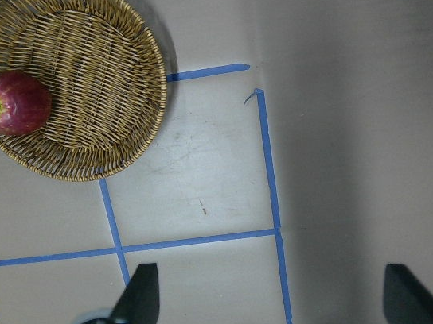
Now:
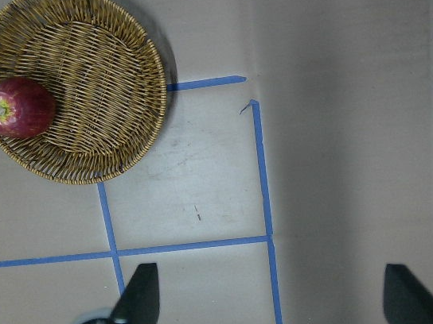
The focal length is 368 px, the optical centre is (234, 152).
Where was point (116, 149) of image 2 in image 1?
[117, 144]
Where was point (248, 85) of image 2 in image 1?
[252, 73]
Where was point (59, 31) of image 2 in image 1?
[51, 21]
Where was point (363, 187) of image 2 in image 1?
[374, 177]
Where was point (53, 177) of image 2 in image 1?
[53, 174]
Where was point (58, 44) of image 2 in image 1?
[51, 34]
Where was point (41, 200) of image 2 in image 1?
[42, 197]
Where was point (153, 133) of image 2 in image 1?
[154, 127]
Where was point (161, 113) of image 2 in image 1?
[161, 106]
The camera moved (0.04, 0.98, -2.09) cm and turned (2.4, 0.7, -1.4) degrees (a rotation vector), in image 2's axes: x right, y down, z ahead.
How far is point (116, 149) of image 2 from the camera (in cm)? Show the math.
Same point in image 1: (117, 144)
Lens distortion: small
Without the rotation = (117, 144) rotated by (-2.4, -0.7, 1.4) degrees = (112, 156)
Disparity in y = 156 - 149 = 7 px, too small to triangulate
Depth: about 51.7 cm
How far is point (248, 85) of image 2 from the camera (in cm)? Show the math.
Same point in image 1: (252, 73)
Lens distortion: small
Without the rotation = (252, 73) rotated by (-2.4, -0.7, 1.4) degrees = (249, 89)
Disparity in y = 89 - 85 = 4 px, too small to triangulate
Depth: about 50.4 cm
